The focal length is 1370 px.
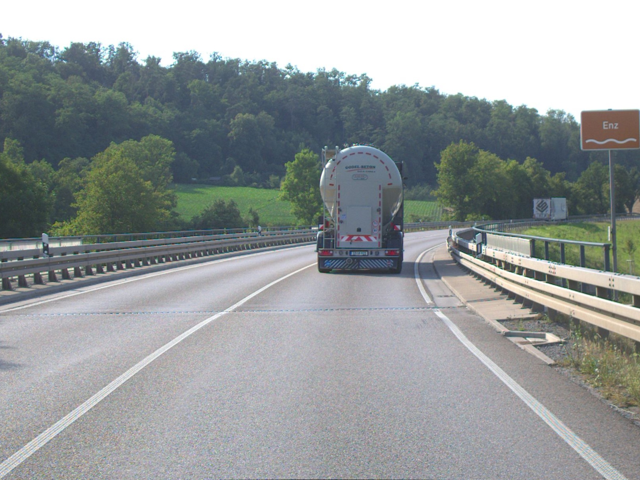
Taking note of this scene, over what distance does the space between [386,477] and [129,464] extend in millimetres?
1645

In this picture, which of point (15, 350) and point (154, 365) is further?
point (15, 350)

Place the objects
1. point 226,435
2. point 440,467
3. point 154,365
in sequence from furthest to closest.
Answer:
point 154,365
point 226,435
point 440,467

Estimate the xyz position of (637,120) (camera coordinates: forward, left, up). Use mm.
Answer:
(20706, -4801, 1794)

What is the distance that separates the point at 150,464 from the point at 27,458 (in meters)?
0.78

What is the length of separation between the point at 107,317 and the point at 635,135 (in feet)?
27.6

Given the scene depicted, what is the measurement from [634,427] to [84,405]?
4.30 m

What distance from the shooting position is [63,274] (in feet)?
107

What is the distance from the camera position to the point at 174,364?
14.1 meters

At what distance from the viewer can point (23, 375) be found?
13.2 meters

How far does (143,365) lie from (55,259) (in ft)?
56.8

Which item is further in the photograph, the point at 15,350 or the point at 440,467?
the point at 15,350

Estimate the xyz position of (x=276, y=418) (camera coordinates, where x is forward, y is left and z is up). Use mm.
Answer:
(10391, 331, -1342)

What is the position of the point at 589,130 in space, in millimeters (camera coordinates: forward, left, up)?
(20823, -4092, 1654)

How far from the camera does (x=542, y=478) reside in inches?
318

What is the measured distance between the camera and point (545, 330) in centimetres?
1849

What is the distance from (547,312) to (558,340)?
10.7ft

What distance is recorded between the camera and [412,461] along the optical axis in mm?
8675

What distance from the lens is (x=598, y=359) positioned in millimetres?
13926

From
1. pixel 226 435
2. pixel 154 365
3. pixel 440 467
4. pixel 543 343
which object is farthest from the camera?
pixel 543 343

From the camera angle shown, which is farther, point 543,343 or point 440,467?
point 543,343

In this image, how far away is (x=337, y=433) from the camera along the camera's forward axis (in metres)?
9.69

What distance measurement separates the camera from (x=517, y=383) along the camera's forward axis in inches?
503
